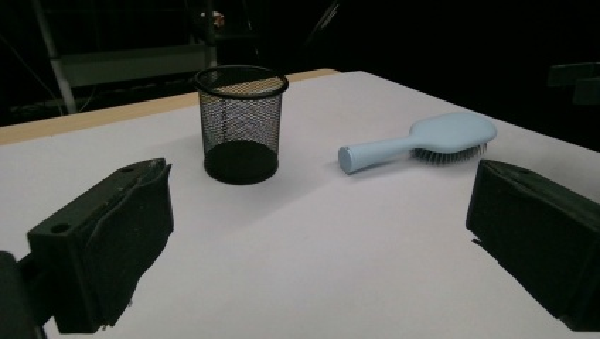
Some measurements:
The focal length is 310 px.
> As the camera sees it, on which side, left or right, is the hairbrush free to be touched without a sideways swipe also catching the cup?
right
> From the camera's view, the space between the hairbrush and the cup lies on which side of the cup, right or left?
right
